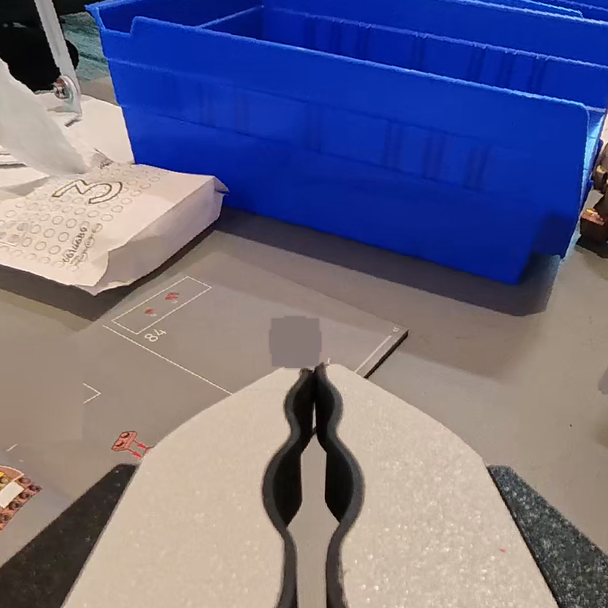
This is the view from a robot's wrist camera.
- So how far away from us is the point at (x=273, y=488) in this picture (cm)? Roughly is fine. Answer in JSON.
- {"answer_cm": 9}
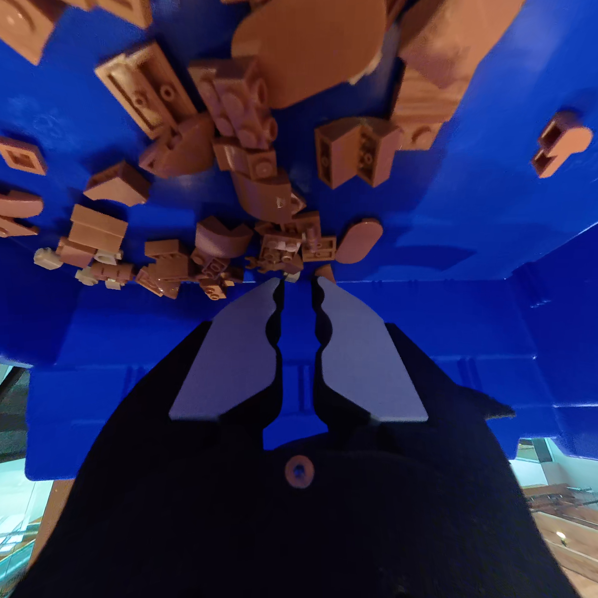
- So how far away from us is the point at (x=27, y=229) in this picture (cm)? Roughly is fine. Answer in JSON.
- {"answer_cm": 10}
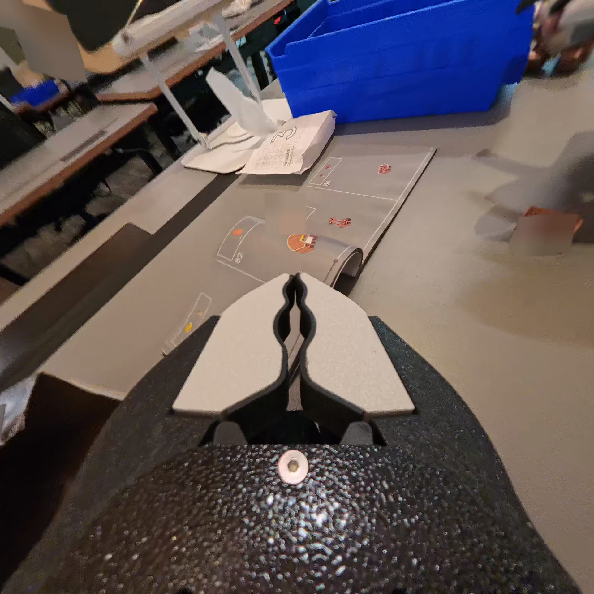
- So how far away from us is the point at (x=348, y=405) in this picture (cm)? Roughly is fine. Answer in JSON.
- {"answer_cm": 6}
